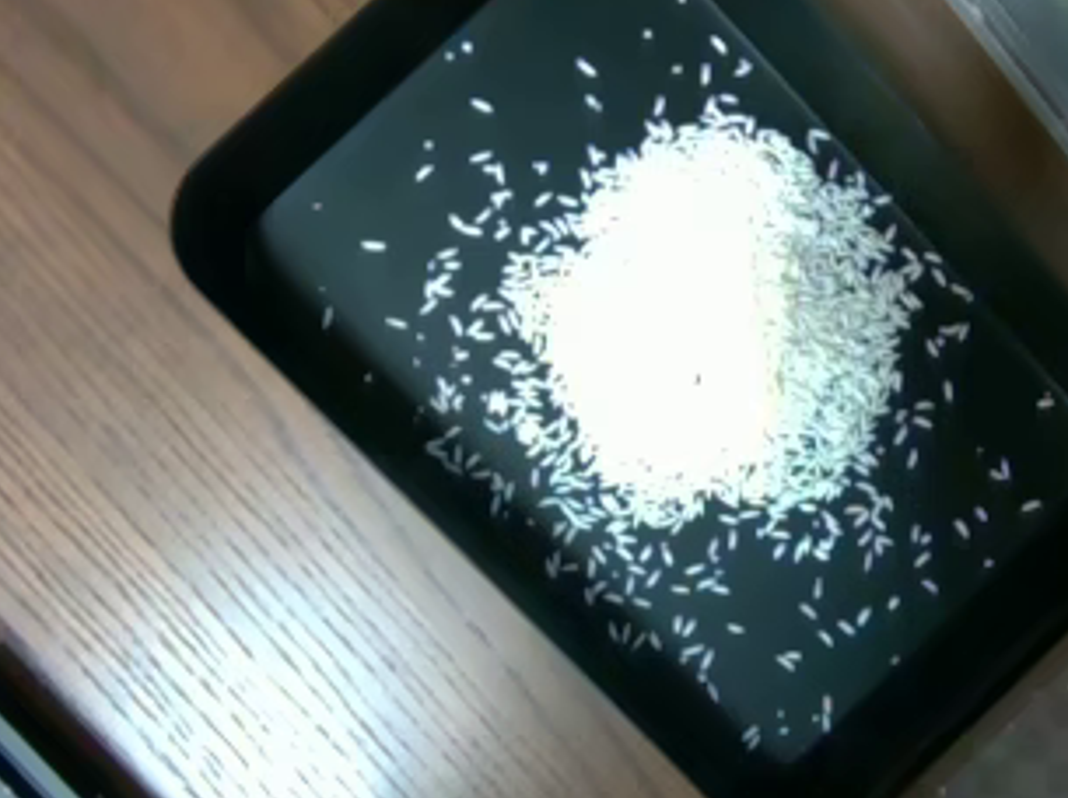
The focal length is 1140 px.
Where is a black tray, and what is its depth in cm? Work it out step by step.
Position in the image: (477, 29)
Edges: (373, 3), (1007, 680)
Size in the image = √((1007 - 373)² + (680 - 3)²) = 928 px
Actual size ≈ 30.2 cm
Depth = focal length × actual size / size in the image = 1140 × 30.2 / 928 = 37.1 cm
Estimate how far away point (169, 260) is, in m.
0.357
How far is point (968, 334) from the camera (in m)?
0.382
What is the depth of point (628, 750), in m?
0.379
